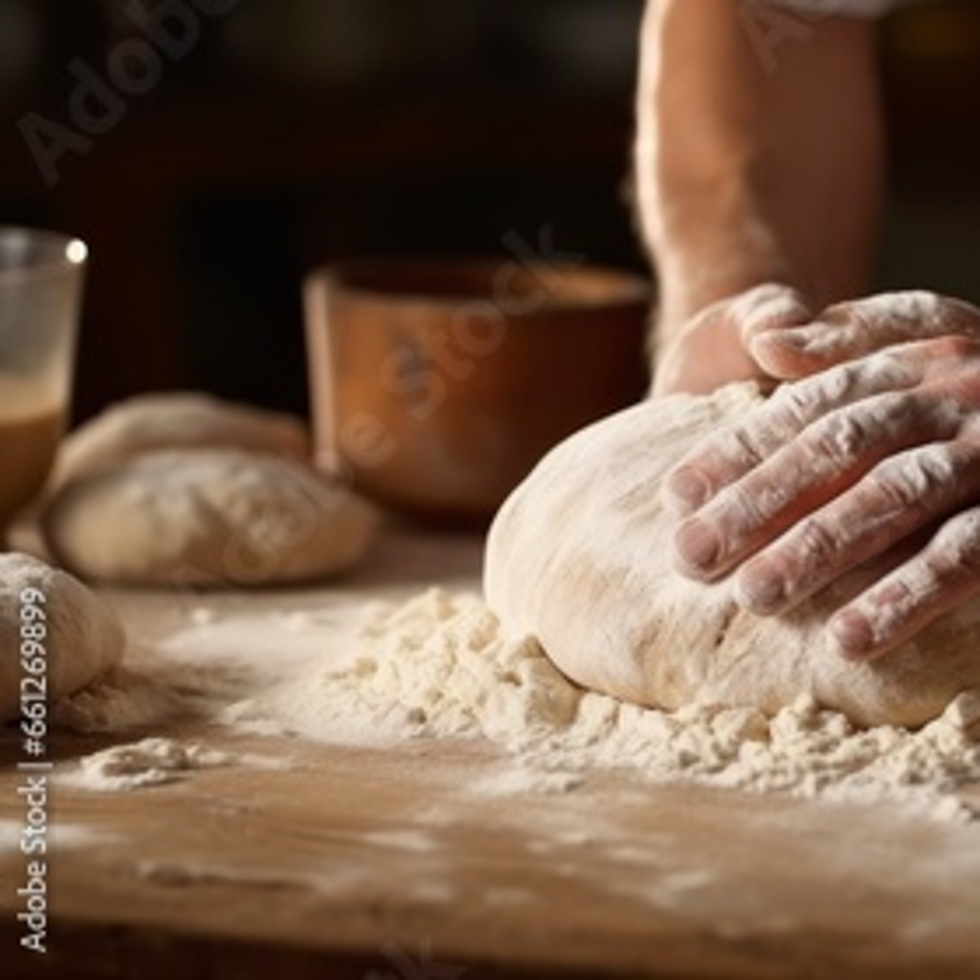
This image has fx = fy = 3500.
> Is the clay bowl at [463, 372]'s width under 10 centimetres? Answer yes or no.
no
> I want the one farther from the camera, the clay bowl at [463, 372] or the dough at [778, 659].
the clay bowl
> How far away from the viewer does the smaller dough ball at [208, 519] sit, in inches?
55.2 inches
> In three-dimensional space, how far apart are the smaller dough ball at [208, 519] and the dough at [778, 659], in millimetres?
340 millimetres
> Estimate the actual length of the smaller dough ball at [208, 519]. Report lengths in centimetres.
13.4 centimetres
